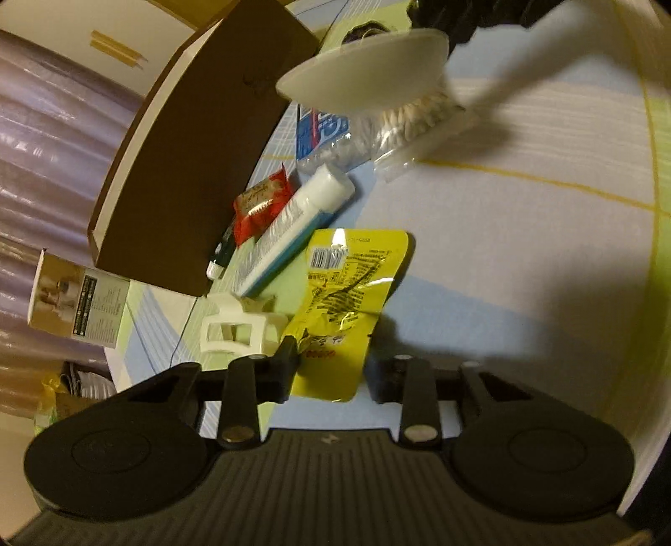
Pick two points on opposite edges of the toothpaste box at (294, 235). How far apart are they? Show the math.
True size ~ 2.7 cm
Opposite edges: (276, 218), (305, 245)
Size in pixels = sqrt((305 - 276)**2 + (245 - 218)**2) = 40 px
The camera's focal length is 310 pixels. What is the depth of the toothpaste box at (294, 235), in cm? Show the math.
Depth = focal length * true size / size in pixels = 310 * 2.7 / 40 = 20.9 cm
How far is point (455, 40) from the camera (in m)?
0.107
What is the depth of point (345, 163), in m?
0.212
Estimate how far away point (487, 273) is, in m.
0.140
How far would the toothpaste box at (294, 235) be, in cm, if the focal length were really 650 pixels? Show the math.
Depth = focal length * true size / size in pixels = 650 * 2.7 / 40 = 43.9 cm
